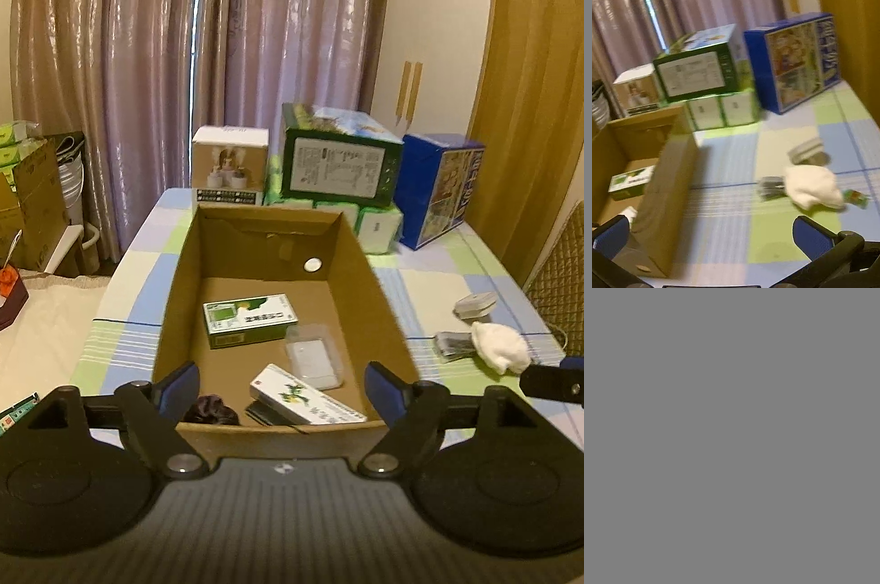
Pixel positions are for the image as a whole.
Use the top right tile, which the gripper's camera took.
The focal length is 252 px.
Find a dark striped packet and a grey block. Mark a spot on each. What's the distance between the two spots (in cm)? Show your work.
Dark striped packet: pixel (772, 188), depth ~ 43.7 cm
Grey block: pixel (807, 151), depth ~ 44.1 cm
Offset across the image ~ 9.5 cm
Depth offset = 44.1 - 43.7 = 0.4 cm
Straight-line distance = sqrt(offset across the image**2 + depth offset**2) = sqrt(9.5**2 + 0.4**2) = 9.5 cm
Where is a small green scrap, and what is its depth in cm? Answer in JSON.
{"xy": [856, 197], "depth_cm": 36.8}
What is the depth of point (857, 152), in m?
0.462
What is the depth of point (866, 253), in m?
0.073
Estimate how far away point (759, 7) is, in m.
1.348
